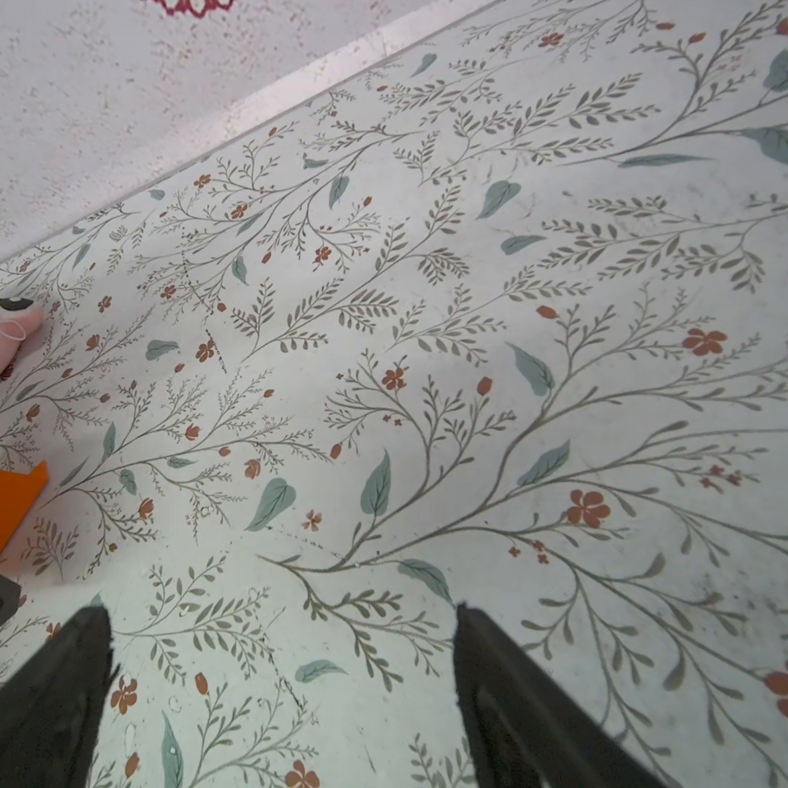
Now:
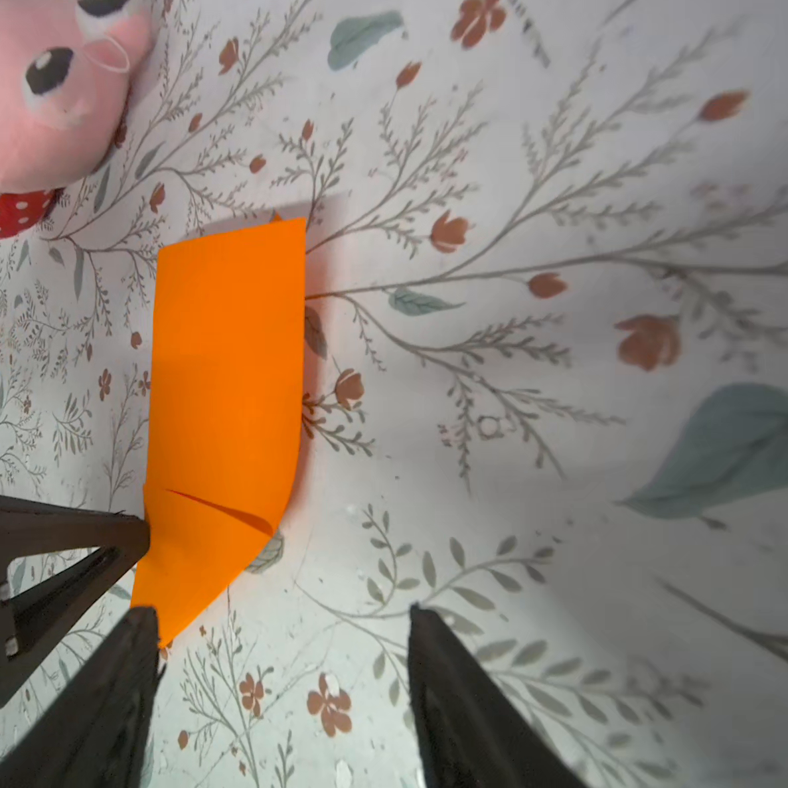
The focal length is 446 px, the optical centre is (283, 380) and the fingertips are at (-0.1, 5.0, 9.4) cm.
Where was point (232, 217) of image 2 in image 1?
[86, 425]
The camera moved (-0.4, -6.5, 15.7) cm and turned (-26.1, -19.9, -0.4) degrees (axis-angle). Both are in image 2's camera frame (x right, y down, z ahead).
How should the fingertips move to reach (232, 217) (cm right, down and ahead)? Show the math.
Match in image 1: (86, 425)
Lens distortion: small
With the camera's turn undone = (86, 425) rotated by (26.1, 19.9, 0.4) degrees = (249, 217)
Parallax in x = 249 - 232 = 17 px
Pixels from centre = 249 - 283 = -34 px
Depth = (focal length · move right - pixels from centre · move ahead) / parallax = (446 · (-0.4) - (-34) · 15.7) / 17 = (-178.4 - (-533.8)) / 17 = 355.4 / 17 = 20.9 cm
Right of the camera ≈ -2.4 cm
Down from the camera ≈ -7.1 cm
Offset = (right, down, depth) - fingertips = (-2.4, -7.1, 20.9) - (-0.1, 5.0, 9.4) = (-2.3, -12.1, 11.5) cm
Between the fingers? no
